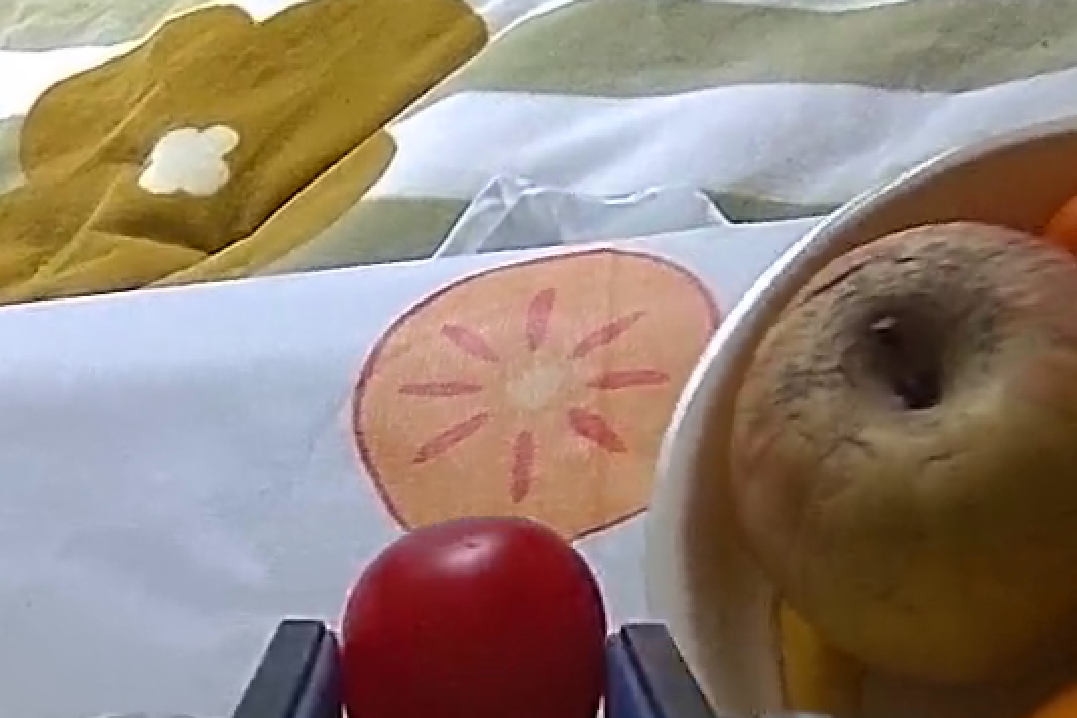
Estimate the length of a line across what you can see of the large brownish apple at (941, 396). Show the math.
Physical size ≈ 7.2 cm
Edge pixels: (934, 227), (955, 681)
Size in the image = √((955 − 934)² + (681 − 227)²) = 454 px
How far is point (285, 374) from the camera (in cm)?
35.0
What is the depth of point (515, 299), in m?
0.351
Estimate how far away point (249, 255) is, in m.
0.661
